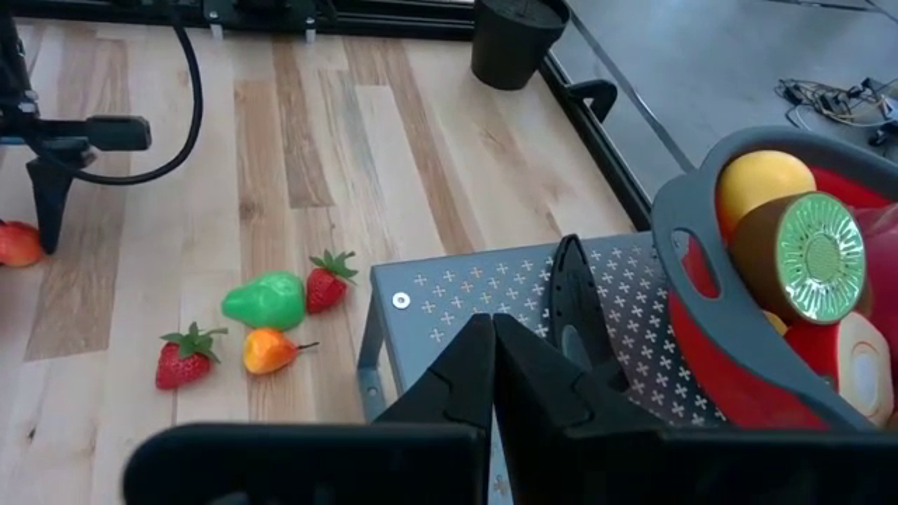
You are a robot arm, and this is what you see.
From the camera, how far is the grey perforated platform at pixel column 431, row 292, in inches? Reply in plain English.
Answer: It's 9.4 inches away.
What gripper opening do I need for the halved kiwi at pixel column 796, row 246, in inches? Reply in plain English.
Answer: I'd estimate 1.9 inches.
